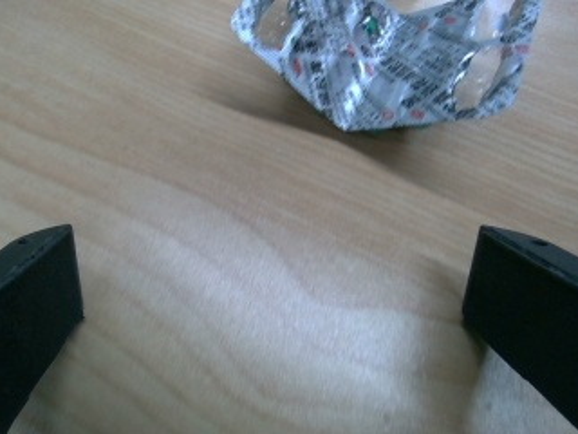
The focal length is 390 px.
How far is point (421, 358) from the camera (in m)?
0.089
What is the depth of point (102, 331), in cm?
9.2
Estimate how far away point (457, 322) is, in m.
0.092
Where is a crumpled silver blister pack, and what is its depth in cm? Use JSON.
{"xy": [398, 62], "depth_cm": 12.0}
